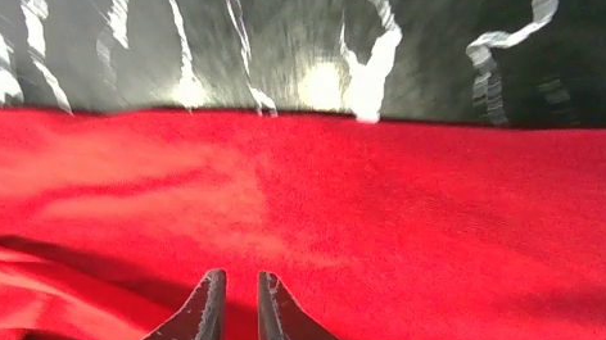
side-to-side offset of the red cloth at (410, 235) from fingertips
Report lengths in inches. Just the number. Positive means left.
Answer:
-2.1
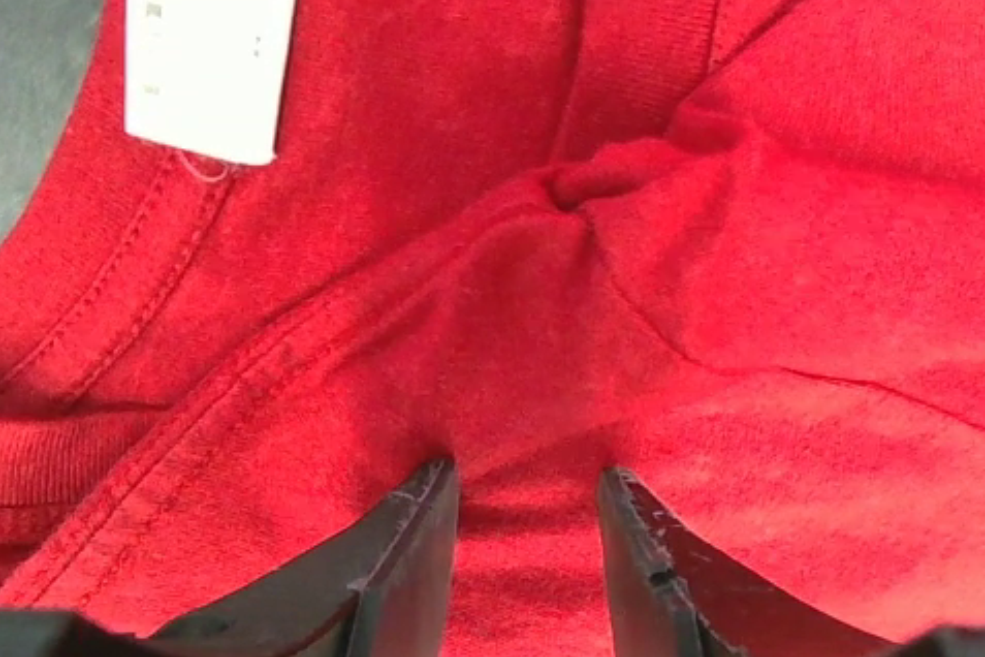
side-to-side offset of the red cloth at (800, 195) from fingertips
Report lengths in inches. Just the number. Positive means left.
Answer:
-1.7
